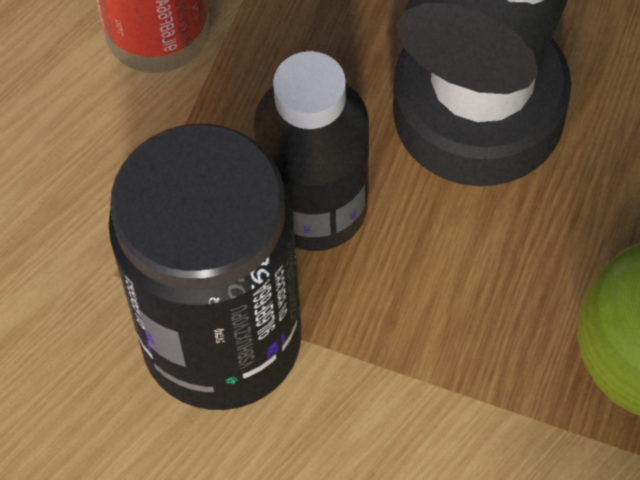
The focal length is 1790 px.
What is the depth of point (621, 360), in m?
0.746
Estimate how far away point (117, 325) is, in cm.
82.0
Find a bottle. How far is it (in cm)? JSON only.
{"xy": [317, 148], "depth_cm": 75.8}
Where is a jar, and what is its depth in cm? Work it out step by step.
Location: (208, 264)
Opposite edges: (125, 290), (294, 242)
Apparent span = sqrt((294 - 125)^2 + (290 - 242)^2) = 176 px
Actual span: about 7.1 cm
Depth = focal length * actual span / apparent span = 1790 * 7.1 / 176 = 72.2 cm
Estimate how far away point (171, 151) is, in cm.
69.7
